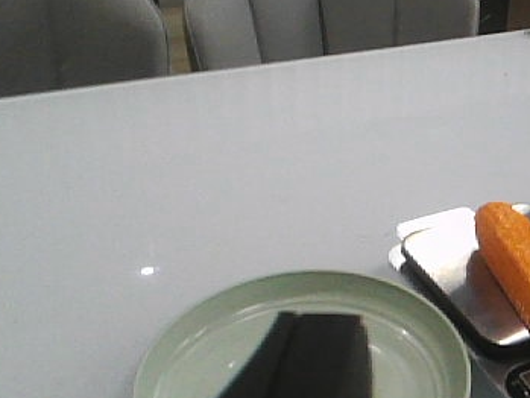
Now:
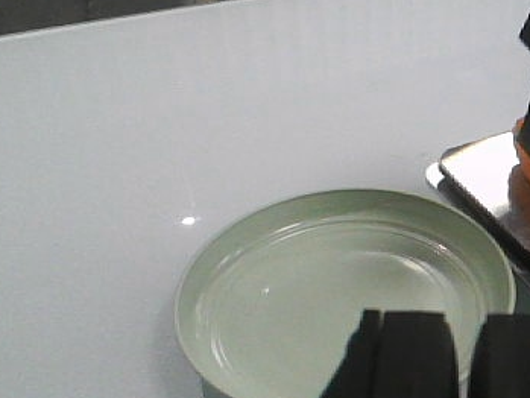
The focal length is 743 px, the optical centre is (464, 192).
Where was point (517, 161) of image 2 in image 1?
[476, 247]
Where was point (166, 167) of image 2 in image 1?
[132, 242]
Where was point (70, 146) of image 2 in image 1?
[36, 218]
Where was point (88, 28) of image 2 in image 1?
[61, 96]
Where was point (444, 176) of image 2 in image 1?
[406, 260]
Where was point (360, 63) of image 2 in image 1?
[329, 139]
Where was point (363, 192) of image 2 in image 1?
[327, 273]
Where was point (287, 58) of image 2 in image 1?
[258, 132]
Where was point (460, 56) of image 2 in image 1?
[427, 136]
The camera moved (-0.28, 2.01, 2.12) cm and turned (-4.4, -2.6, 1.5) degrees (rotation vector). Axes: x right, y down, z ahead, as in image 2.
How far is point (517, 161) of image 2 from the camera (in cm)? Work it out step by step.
Same point in image 1: (476, 247)
Lens distortion: small
With the camera's turn undone = (476, 247) rotated by (4.4, 2.6, -1.5) degrees = (510, 189)
Disparity in y = 189 - 161 = 28 px
Pixels from centre = 189 - 192 = -3 px
Depth = (focal length * move down - pixels from centre * move ahead) / disparity = (743 * 2.01 - (-3) * 2.12) / 28 = (1493.43 - (-6.36)) / 28 = 1499.79 / 28 = 53.6 cm
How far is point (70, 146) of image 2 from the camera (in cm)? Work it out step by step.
Same point in image 1: (36, 218)
Lens distortion: small
With the camera's turn undone = (36, 218) rotated by (4.4, 2.6, -1.5) degrees = (80, 171)
Disparity in y = 171 - 146 = 25 px
Pixels from centre = 171 - 192 = -21 px
Depth = (focal length * move down - pixels from centre * move ahead) / disparity = (743 * 2.01 - (-21) * 2.12) / 25 = (1493.43 - (-44.52)) / 25 = 1537.95 / 25 = 61.5 cm
